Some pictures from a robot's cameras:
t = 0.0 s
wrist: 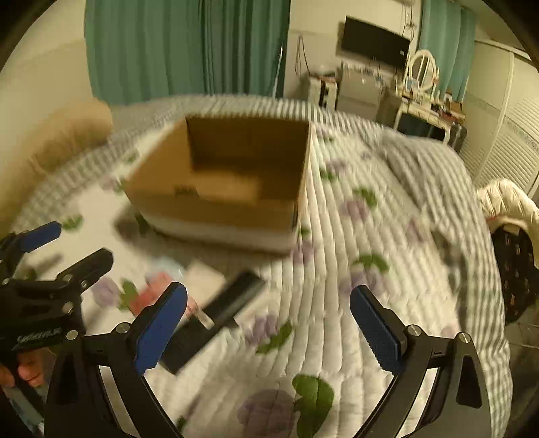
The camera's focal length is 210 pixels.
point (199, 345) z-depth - 17.5 centimeters
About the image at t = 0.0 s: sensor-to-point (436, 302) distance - 13.1 centimeters
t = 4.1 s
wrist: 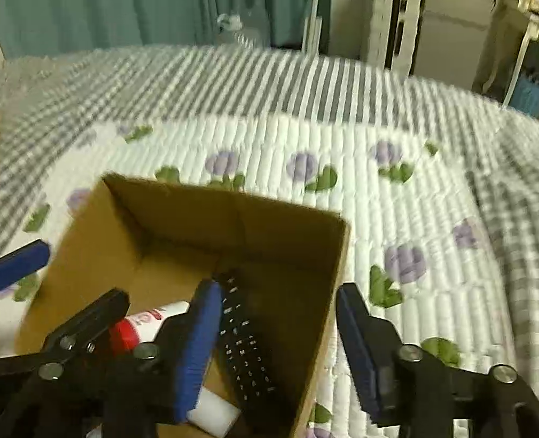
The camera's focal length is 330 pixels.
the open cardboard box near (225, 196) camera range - 24.8 centimeters
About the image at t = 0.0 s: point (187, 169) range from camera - 35.7 centimeters
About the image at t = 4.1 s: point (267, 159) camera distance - 39.8 centimeters
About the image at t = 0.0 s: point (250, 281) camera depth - 22.5 centimeters
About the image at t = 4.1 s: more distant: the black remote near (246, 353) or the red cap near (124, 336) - the black remote
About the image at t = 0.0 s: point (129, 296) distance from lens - 21.1 centimeters
